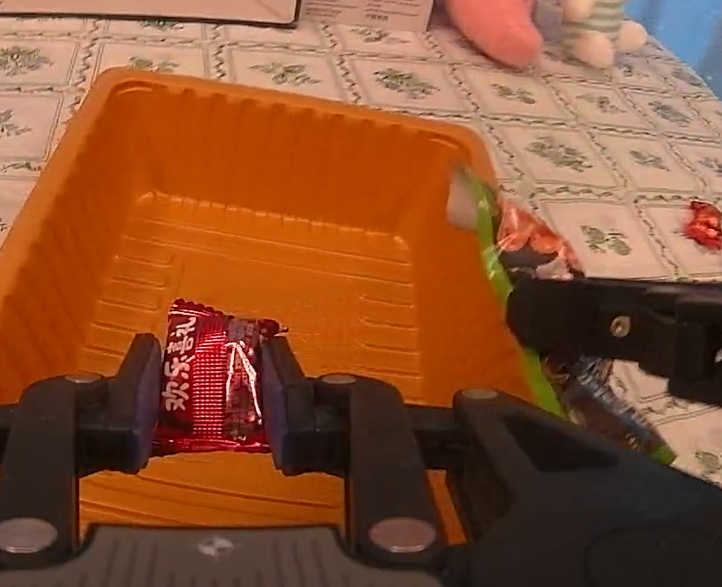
distance from the red foil candy at 210,382 to the orange plastic tray at 93,131?
19.2 cm
What's the range from the camera to the red foil candy at 210,382?
13.5 cm
the depth at the surface at 201,132?
32.8 cm
Tell me how far into the scene the orange plastic tray at 93,131 sits, measured from the camera.
27.5 cm
From the camera's point of view, which is nearer: the surface at 367,440 or the surface at 400,265?
the surface at 367,440
What's the distance to the surface at 351,176 from the camera position?
35.1 cm
